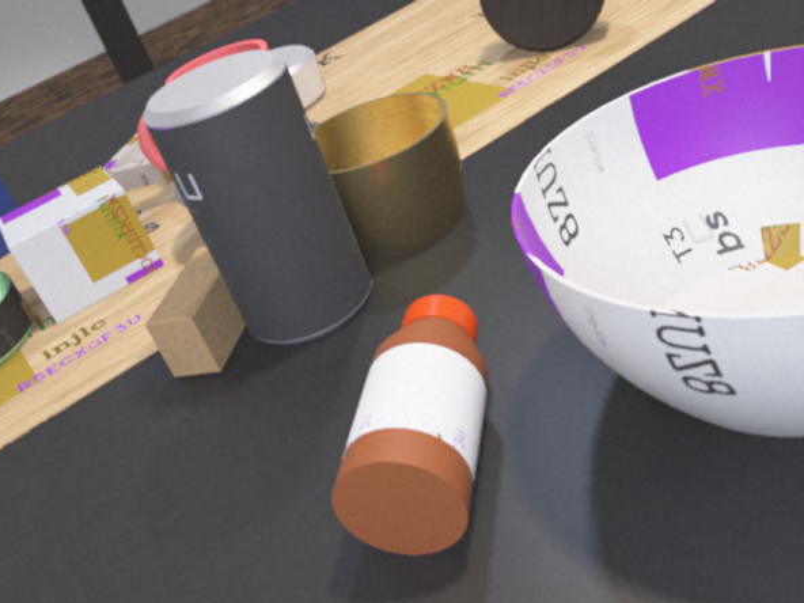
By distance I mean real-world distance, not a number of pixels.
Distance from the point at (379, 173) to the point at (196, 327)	113mm
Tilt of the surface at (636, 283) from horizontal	55 deg
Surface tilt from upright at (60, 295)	0 deg
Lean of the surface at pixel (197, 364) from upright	0 deg
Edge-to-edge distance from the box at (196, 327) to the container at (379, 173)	40mm
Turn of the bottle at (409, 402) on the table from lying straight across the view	80 deg
